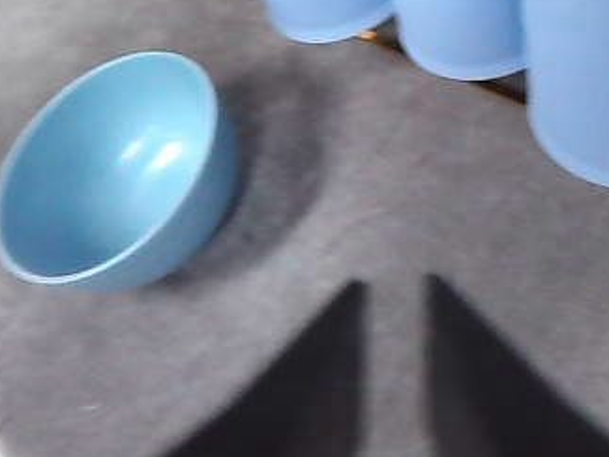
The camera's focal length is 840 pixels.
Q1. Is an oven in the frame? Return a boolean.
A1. False

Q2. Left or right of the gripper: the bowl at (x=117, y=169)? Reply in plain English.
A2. The answer is left.

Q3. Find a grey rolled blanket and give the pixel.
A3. There isn't a grey rolled blanket in this view.

